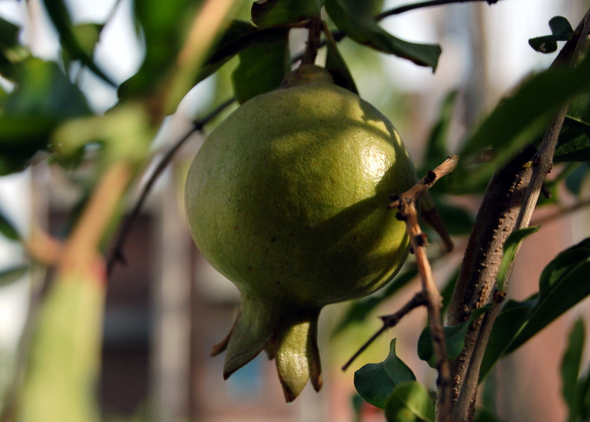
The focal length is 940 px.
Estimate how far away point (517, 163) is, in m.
0.26
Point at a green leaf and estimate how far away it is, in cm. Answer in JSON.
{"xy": [238, 44], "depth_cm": 28.4}
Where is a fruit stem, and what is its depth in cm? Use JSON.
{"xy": [312, 41], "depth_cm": 29.2}
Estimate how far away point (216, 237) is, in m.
0.26
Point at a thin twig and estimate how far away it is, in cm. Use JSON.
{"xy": [149, 186], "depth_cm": 34.9}
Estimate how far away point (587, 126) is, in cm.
26.9
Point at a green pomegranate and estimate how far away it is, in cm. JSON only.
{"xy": [298, 215], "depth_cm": 24.6}
